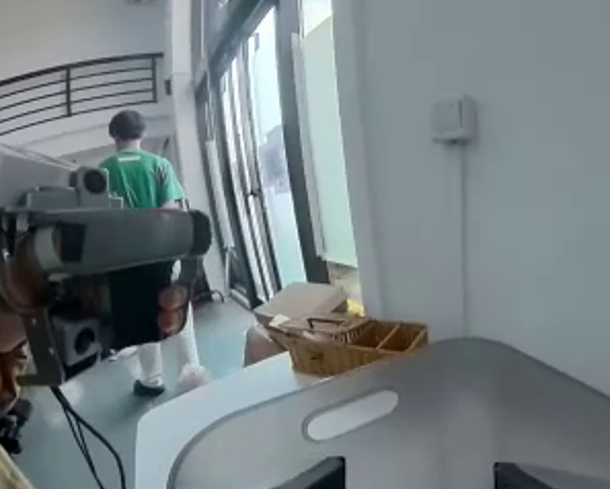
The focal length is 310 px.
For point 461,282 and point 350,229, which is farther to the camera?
point 350,229

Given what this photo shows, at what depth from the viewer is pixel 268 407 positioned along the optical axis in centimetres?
21.0

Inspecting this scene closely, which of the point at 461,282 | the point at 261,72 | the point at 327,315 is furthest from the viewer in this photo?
the point at 261,72

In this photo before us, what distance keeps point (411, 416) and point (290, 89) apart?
1.878 metres

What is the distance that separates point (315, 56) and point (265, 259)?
1.575 metres

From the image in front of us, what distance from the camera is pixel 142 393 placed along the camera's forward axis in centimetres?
207.1

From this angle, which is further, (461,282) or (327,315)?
(327,315)

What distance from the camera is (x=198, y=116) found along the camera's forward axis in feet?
13.383

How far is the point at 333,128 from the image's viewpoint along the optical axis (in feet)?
5.026

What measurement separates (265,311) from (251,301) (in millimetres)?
2464

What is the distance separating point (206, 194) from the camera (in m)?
4.194

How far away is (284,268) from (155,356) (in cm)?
111.0

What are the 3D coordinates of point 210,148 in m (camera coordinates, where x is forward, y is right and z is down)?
(3.955, -1.153, -1.144)

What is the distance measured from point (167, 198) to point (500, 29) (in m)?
1.896

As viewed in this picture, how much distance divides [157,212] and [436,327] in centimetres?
68.2

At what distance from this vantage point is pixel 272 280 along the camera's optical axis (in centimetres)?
268.8

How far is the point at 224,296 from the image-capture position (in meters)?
4.267

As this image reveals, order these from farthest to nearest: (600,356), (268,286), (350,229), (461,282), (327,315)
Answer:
(268,286), (350,229), (327,315), (461,282), (600,356)

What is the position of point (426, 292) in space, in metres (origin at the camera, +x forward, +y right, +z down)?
(0.698, 0.285, 0.111)

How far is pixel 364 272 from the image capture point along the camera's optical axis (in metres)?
0.885

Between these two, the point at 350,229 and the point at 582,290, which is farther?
the point at 350,229

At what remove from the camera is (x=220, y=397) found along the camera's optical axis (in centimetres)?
64.9

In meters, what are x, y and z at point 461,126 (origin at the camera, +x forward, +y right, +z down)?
(0.526, 0.271, -0.233)
